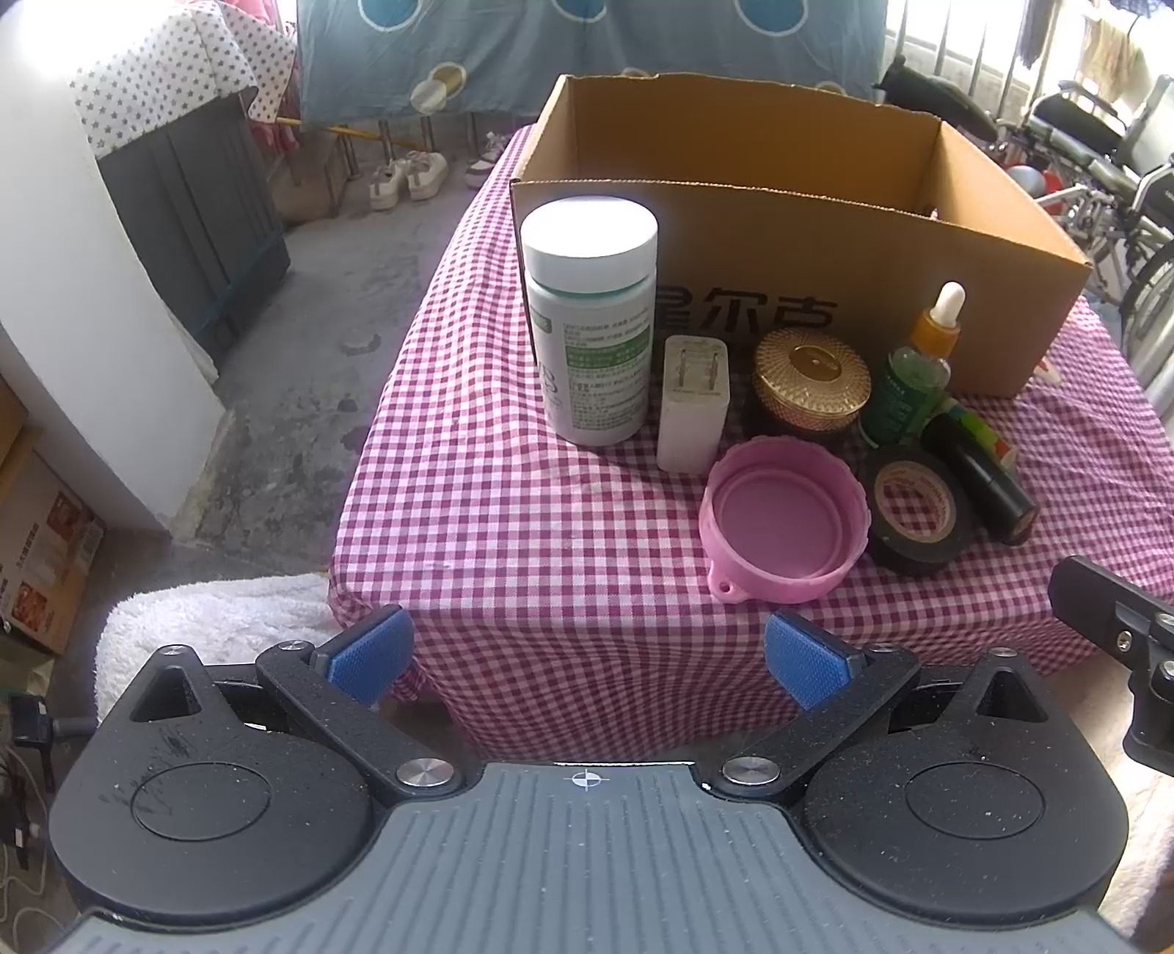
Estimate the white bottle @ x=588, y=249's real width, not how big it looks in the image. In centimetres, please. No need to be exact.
5 centimetres
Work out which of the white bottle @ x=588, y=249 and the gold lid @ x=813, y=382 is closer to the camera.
the white bottle
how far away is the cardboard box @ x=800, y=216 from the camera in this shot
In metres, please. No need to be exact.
0.19 metres
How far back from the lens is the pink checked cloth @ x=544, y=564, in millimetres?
215 millimetres
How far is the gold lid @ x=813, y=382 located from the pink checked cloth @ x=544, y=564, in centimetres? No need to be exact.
13 centimetres
